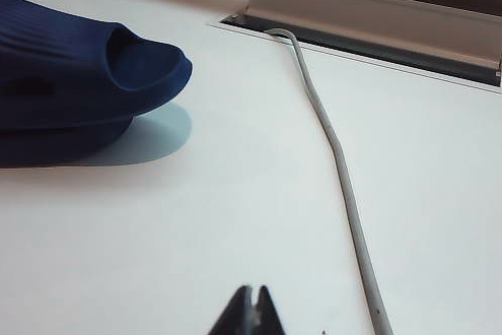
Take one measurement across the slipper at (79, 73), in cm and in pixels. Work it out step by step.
True size ≈ 8.5 cm
Opposite edges: (79, 16), (79, 125)
Apparent size = 125 − 16 = 109 px
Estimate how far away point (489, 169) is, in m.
0.39
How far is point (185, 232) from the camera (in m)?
0.30
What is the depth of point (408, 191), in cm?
35.9
